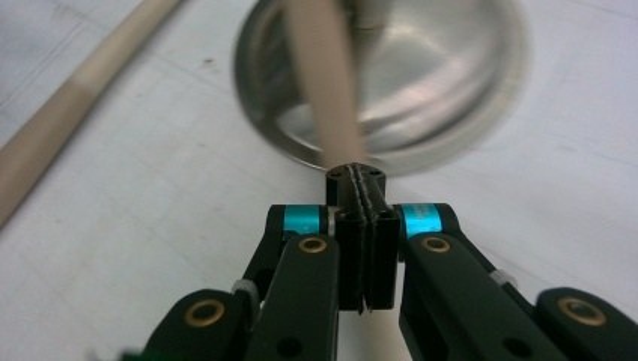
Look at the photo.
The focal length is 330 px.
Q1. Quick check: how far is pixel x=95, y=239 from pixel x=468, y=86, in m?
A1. 0.191 m

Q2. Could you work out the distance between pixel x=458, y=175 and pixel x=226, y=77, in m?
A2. 0.128 m

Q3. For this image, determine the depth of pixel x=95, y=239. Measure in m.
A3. 0.158 m

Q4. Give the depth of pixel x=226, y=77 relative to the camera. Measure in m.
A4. 0.178 m

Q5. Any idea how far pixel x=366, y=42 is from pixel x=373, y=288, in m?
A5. 0.119 m

